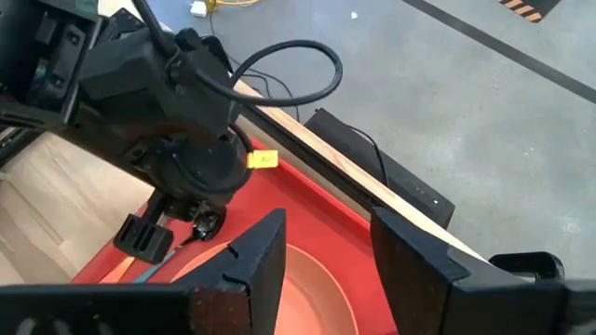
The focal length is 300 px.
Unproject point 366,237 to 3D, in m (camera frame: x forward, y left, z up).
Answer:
(0.405, -0.084, -0.095)

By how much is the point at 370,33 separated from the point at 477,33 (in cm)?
56.1

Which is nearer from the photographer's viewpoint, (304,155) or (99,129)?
(99,129)

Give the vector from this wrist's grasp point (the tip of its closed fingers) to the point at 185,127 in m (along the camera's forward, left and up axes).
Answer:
(0.082, 0.085, 0.043)

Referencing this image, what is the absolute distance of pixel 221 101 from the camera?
0.666ft

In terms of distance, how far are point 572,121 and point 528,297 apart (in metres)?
1.830

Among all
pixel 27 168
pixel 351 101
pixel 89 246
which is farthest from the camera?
pixel 351 101

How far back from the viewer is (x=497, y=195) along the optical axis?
128.9cm

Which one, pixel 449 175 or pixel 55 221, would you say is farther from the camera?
pixel 449 175

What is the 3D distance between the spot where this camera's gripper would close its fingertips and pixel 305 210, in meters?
0.322

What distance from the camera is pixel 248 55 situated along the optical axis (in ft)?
5.184

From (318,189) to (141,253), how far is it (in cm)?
23.1

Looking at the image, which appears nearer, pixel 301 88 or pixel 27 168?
pixel 27 168

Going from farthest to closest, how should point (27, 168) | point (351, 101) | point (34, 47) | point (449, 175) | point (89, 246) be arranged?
1. point (351, 101)
2. point (449, 175)
3. point (27, 168)
4. point (89, 246)
5. point (34, 47)

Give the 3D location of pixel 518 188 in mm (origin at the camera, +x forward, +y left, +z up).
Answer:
(1296, -929, -92)

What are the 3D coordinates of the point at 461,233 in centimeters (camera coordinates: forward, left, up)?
(124.4, -65.4, -27.3)

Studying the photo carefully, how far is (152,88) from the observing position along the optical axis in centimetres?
17.2

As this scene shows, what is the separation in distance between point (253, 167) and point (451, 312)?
0.746 feet

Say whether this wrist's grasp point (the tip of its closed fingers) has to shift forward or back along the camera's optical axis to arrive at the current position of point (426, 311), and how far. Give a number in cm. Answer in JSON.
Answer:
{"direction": "back", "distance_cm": 4.0}

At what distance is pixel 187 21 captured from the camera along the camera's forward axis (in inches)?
65.60

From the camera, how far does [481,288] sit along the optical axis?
0.182 ft

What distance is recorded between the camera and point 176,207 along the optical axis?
0.291 metres

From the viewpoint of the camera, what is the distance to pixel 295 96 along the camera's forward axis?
4.902ft

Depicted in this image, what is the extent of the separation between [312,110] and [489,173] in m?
0.847

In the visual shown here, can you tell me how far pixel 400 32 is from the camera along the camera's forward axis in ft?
5.241

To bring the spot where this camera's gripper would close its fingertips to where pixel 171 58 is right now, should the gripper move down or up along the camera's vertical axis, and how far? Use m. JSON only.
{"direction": "up", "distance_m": 0.082}

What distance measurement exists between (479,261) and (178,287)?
63mm
